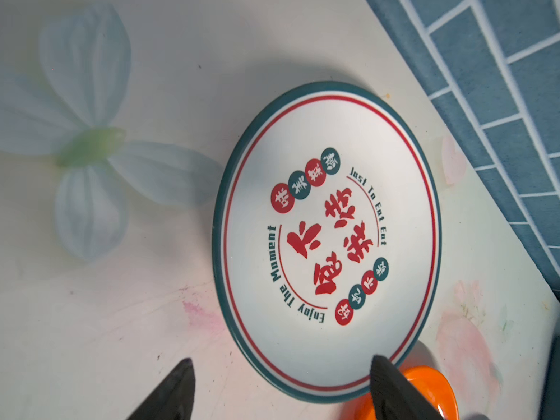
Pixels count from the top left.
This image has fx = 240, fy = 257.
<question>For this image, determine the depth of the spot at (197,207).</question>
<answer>That's 14.3cm.</answer>
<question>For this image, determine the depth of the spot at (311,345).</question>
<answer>That's 16.8cm.</answer>
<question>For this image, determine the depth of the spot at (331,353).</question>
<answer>That's 17.4cm.</answer>
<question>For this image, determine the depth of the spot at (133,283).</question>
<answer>That's 12.5cm.</answer>
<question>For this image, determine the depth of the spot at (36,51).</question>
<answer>That's 11.6cm.</answer>
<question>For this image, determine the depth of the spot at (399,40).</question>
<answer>That's 24.7cm.</answer>
